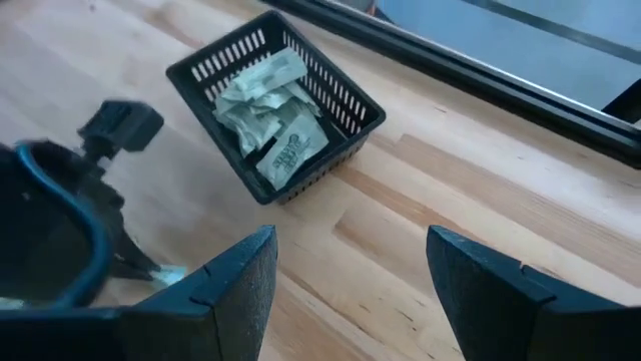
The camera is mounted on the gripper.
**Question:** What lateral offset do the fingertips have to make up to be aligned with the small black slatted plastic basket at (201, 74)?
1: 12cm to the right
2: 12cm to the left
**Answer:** 2: 12cm to the left

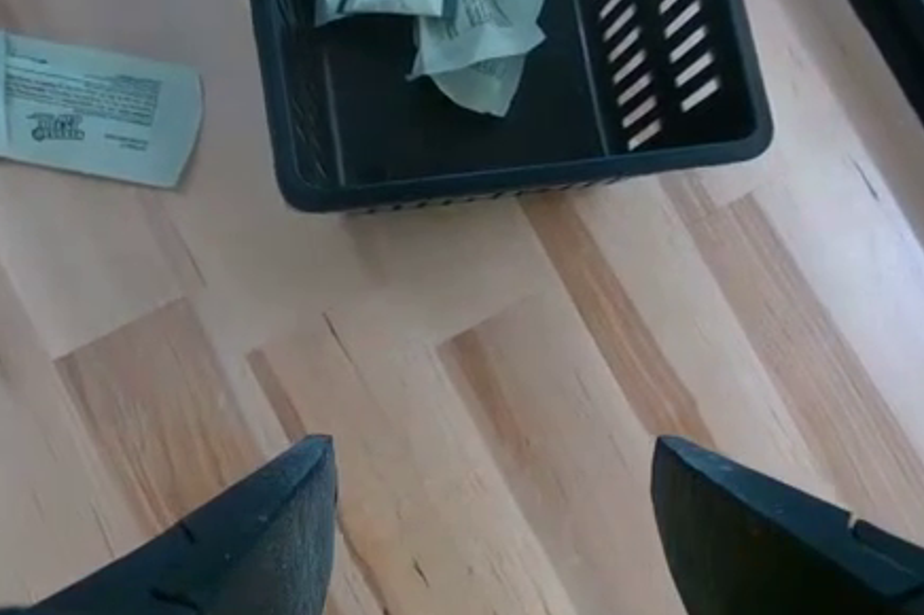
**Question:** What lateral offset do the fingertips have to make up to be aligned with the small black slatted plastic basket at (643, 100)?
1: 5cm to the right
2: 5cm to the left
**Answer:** 1: 5cm to the right

